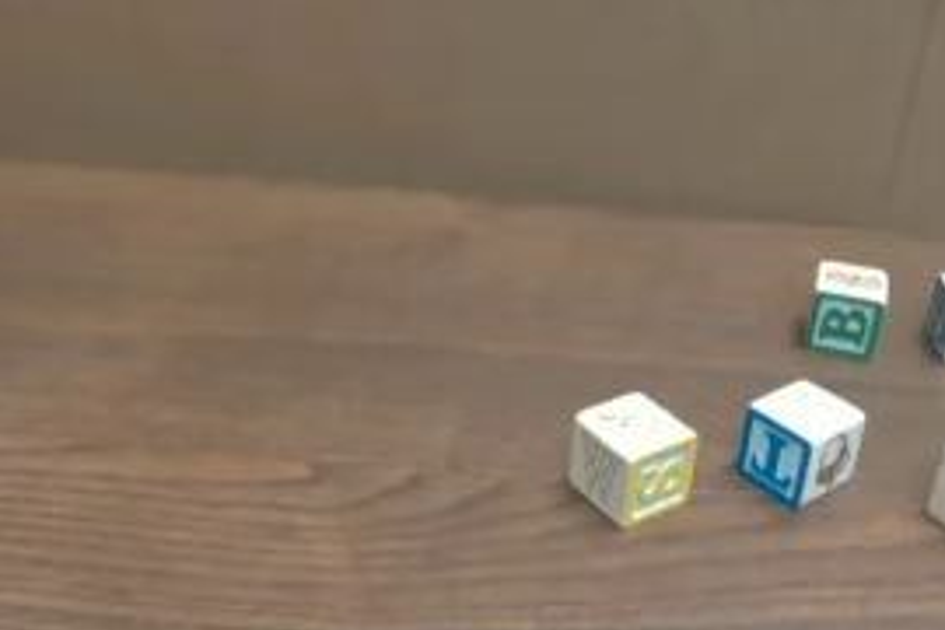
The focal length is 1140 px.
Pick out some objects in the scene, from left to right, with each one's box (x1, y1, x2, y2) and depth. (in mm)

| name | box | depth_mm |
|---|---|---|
| white letter block | [570, 392, 696, 528] | 373 |
| white letter block | [738, 382, 864, 508] | 388 |

